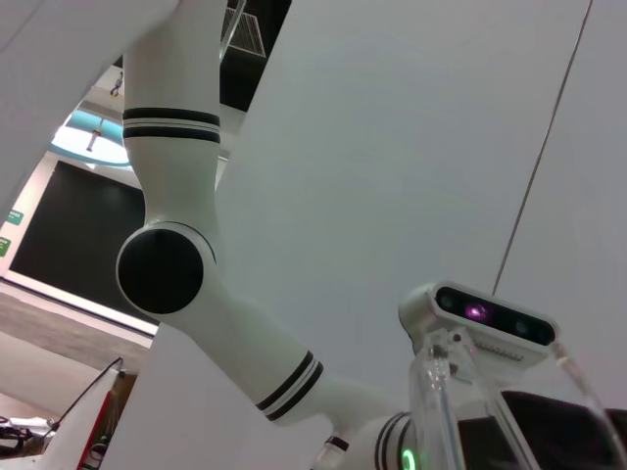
From the lens, point 396,109 is about 800 mm away.
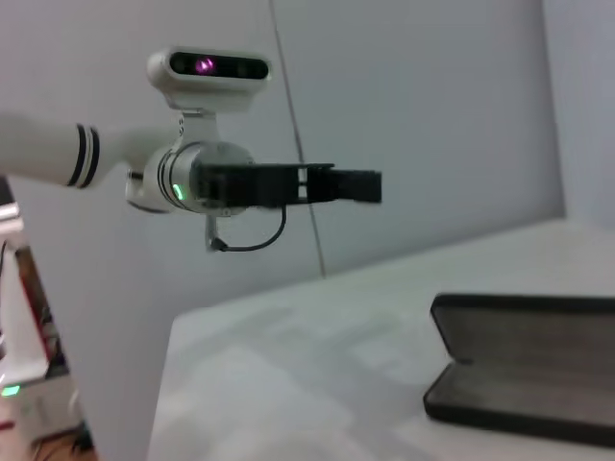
From the lens, point 237,262 is about 813 mm away.
